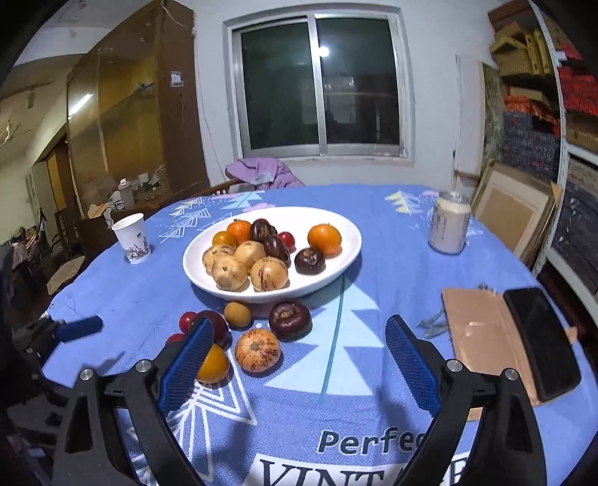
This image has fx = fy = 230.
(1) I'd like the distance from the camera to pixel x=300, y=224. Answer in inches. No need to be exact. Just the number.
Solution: 16
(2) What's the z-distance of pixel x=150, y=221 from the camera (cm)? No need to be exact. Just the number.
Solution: 56
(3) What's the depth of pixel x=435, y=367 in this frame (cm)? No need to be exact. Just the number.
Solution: 7
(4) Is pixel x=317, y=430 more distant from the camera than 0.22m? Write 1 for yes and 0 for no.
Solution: 0
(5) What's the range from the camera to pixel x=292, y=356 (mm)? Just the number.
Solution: 199
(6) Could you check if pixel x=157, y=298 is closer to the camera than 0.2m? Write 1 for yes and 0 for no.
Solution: 0
